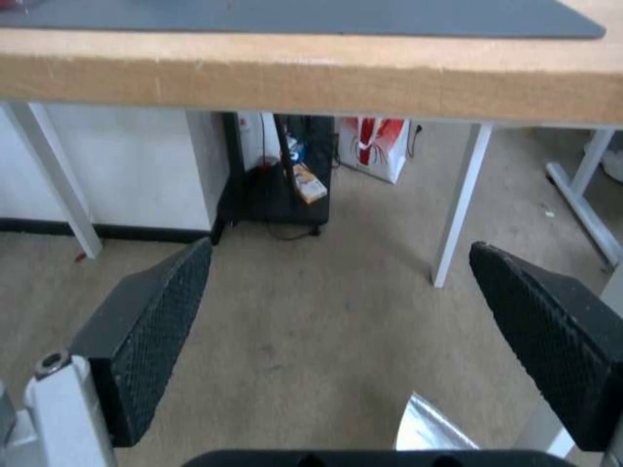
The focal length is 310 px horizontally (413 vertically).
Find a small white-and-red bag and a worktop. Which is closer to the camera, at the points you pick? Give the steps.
Small white-and-red bag: pixel (375, 146), depth ≈ 134.7 cm
Worktop: pixel (311, 78), depth ≈ 16.8 cm
Comparison: 16.8 < 134.7
Answer: worktop
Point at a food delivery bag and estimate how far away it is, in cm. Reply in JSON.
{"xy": [431, 429], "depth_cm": 49.5}
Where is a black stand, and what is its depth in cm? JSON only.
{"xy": [279, 188], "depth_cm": 125.0}
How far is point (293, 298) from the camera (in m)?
1.023
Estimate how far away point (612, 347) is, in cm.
6.9
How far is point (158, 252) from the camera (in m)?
1.147
